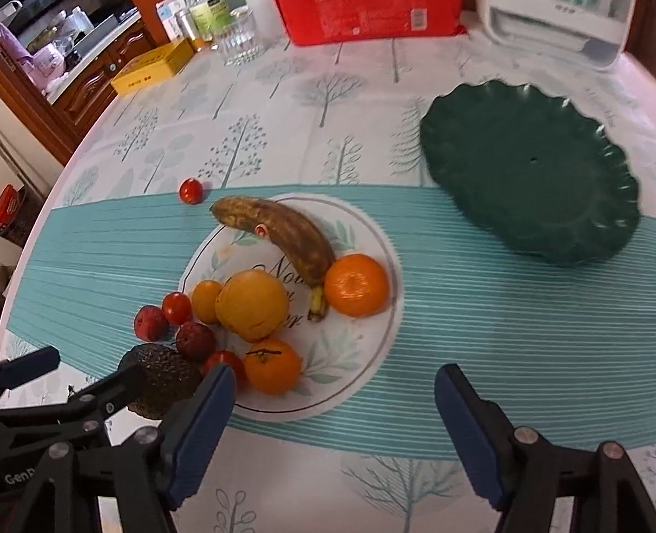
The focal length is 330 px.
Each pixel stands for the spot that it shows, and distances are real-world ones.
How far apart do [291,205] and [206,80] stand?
14.49 inches

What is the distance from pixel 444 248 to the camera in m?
0.261

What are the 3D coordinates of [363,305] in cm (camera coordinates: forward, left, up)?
(22.5, -2.4, -2.7)

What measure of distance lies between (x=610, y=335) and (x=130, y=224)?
1.692ft

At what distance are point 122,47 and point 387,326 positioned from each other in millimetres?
1916

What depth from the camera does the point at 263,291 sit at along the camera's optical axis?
226 millimetres

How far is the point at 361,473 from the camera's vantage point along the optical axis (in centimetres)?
19.7

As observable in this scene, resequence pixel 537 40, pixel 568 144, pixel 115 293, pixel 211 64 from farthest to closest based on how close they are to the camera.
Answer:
pixel 211 64, pixel 537 40, pixel 115 293, pixel 568 144

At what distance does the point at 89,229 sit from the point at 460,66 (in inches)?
22.31

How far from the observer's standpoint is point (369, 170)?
0.313 m

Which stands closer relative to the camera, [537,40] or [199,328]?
[199,328]

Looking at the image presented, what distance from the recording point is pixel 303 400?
0.229 metres

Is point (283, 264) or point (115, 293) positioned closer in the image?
point (283, 264)

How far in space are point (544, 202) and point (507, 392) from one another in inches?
6.77

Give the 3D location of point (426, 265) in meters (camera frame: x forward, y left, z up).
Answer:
(0.258, -0.079, 0.001)

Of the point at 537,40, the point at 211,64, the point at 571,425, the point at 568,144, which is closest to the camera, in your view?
the point at 571,425

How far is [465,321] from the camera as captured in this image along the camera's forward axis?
23.1cm

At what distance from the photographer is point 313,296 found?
0.824ft

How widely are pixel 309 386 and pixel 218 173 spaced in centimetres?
25.7

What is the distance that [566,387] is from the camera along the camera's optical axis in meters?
0.189

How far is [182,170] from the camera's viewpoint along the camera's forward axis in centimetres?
37.7

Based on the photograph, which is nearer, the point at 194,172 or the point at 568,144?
the point at 568,144

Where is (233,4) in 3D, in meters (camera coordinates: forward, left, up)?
(0.508, 0.200, 0.549)
